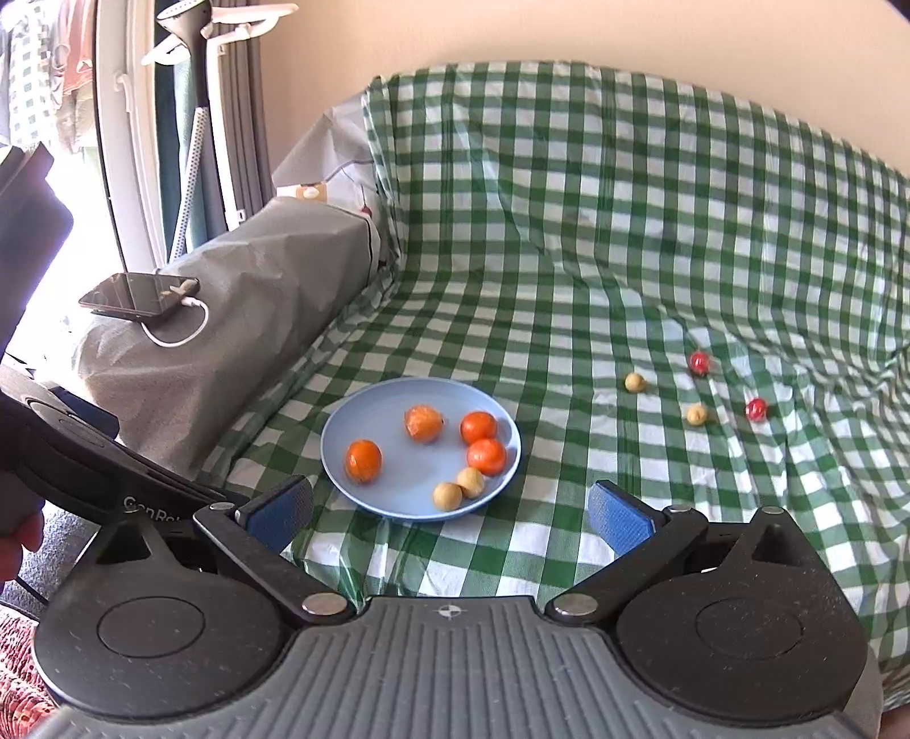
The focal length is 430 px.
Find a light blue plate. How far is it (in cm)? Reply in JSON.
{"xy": [342, 449], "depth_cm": 41.5}
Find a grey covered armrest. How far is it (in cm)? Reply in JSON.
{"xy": [227, 307], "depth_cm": 41.4}
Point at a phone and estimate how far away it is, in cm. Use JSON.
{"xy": [136, 297], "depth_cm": 35.4}
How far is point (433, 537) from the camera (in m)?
0.354
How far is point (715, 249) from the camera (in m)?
0.636
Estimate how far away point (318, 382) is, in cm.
52.3
